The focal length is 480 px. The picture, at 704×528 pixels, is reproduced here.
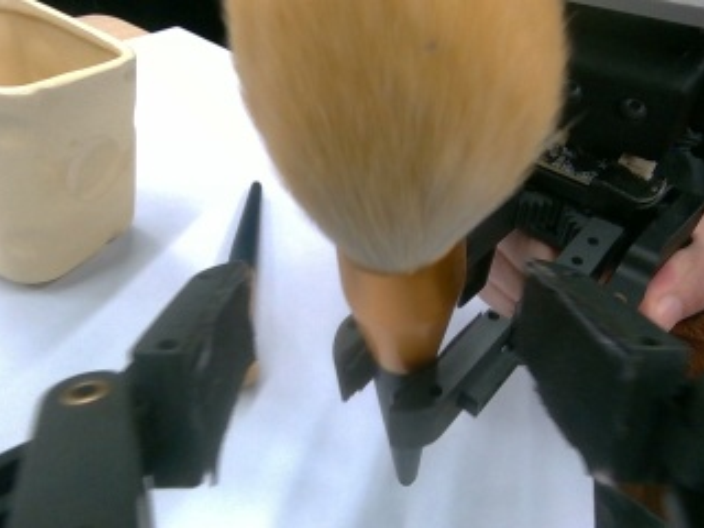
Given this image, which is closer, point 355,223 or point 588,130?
point 355,223

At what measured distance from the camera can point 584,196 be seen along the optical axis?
154 mm

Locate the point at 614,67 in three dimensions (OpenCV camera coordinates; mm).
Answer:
(75, -56, 137)

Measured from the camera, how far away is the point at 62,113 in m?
0.190

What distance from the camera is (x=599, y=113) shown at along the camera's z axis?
14.8cm

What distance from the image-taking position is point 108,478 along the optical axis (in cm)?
4.9

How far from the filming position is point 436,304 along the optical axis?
8.7cm

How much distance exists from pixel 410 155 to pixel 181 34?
0.561 m

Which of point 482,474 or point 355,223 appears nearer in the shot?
point 355,223

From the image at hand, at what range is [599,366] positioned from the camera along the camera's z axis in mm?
71

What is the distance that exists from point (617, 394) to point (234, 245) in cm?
24.8

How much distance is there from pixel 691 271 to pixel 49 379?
0.827 ft

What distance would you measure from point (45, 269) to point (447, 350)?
0.208 meters

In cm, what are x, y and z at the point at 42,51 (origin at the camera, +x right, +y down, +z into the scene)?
(-15.7, -10.8, 23.6)

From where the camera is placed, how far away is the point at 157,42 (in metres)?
0.490

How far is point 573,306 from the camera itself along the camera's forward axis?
0.079 m

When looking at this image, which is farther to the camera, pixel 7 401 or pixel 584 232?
pixel 7 401
